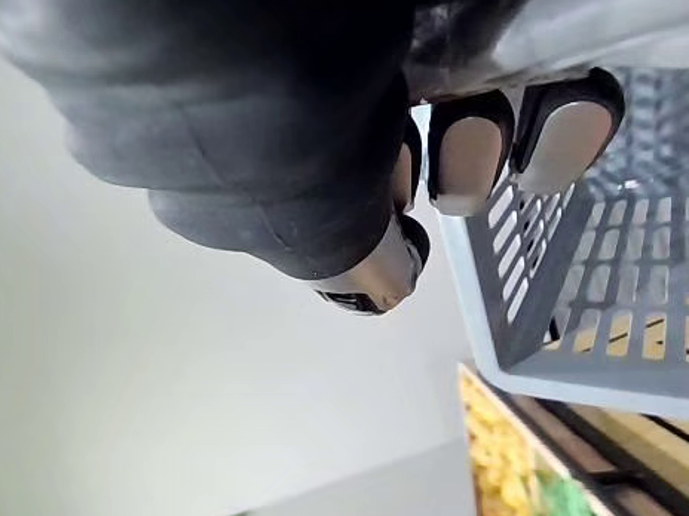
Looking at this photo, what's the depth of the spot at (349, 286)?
4 inches
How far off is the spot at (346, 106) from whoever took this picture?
2 inches
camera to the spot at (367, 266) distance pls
3 inches
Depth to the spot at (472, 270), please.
9 inches
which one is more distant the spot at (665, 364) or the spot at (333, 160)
The spot at (665, 364)
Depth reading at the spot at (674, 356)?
9 inches
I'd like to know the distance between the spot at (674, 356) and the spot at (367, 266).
9 inches
